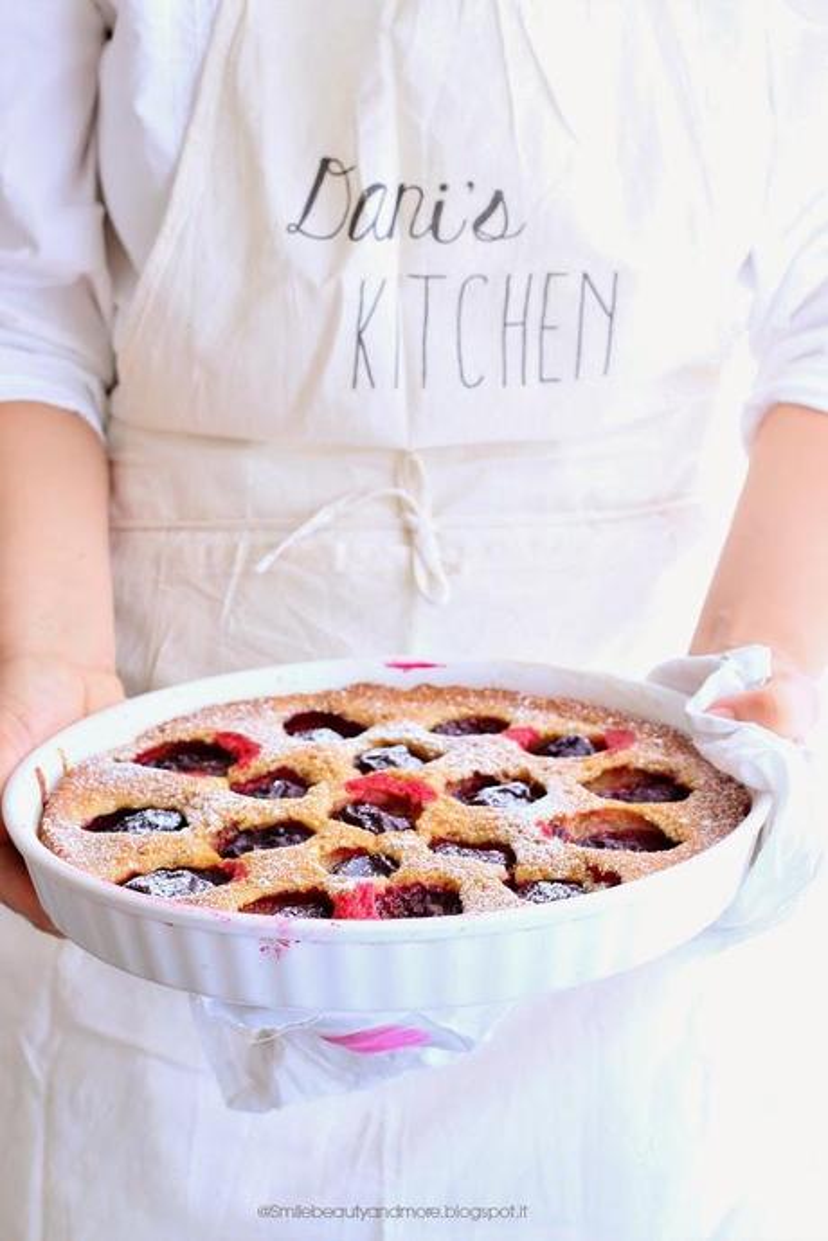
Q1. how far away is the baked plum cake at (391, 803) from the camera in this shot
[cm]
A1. The camera sees the baked plum cake at (391, 803) at a depth of 90.8 centimetres.

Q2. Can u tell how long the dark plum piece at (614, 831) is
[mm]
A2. The longest measurement of the dark plum piece at (614, 831) is around 47 millimetres.

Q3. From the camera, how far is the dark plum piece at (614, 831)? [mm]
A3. From where the picture was taken, the dark plum piece at (614, 831) is about 889 millimetres away.

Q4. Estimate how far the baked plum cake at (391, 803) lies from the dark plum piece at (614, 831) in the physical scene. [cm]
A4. Between the dark plum piece at (614, 831) and the baked plum cake at (391, 803), the distance is 8.4 centimetres.

